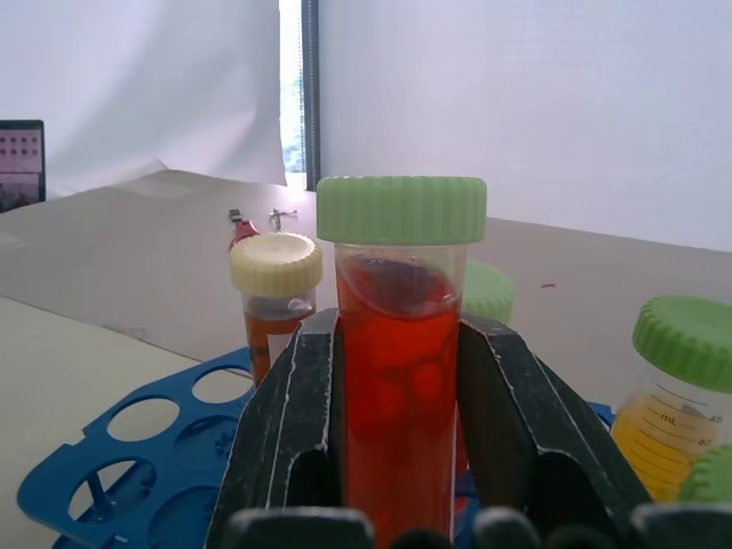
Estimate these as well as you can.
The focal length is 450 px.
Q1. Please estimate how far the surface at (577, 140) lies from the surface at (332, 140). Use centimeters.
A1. Approximately 46.5 cm

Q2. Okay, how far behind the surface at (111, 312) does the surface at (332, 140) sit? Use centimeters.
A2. Approximately 58.1 cm

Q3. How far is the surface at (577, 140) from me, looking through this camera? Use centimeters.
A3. Approximately 75.3 cm

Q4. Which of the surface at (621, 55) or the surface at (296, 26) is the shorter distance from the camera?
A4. The surface at (621, 55)

